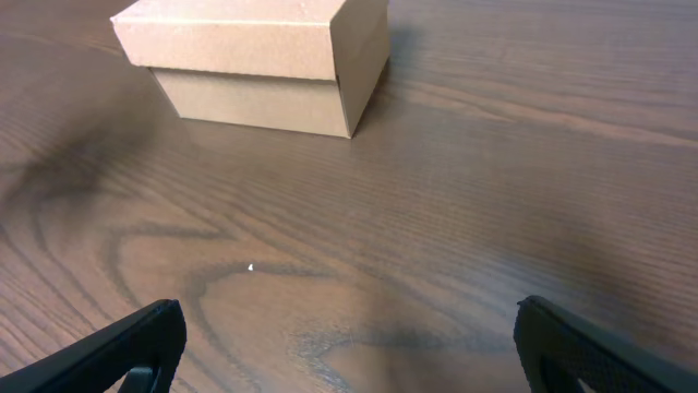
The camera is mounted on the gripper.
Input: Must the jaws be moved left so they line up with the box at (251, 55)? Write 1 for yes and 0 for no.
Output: 1
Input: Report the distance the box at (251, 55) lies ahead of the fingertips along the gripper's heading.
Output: About 20.9 centimetres along the axis.
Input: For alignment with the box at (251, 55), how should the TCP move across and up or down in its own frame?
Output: Move 7.1 centimetres to the left and 5.7 centimetres up.
